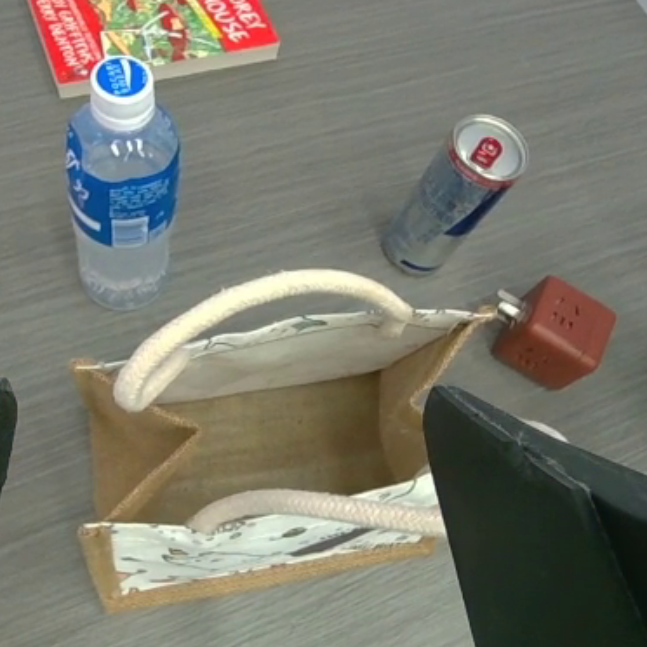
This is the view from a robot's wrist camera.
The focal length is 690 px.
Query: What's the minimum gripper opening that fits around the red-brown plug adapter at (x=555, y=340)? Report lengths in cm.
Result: 7.6
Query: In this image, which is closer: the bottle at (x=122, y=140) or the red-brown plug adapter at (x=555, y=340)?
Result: bottle
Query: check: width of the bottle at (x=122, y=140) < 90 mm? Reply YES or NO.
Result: YES.
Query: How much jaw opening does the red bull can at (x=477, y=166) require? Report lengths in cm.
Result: 4.9
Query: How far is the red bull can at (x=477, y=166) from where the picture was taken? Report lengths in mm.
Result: 427
